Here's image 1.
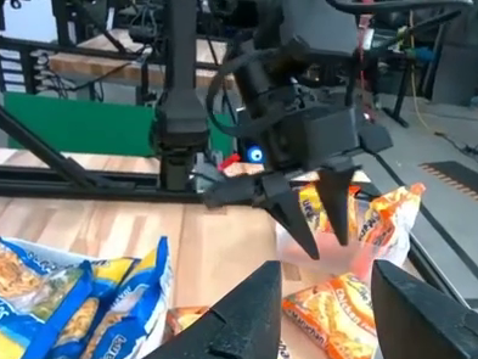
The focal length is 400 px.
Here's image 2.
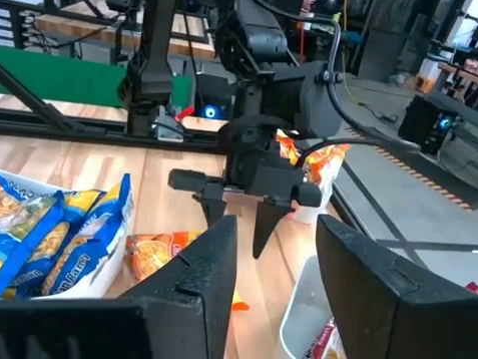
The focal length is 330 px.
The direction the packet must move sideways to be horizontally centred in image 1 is left.
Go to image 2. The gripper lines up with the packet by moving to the left.
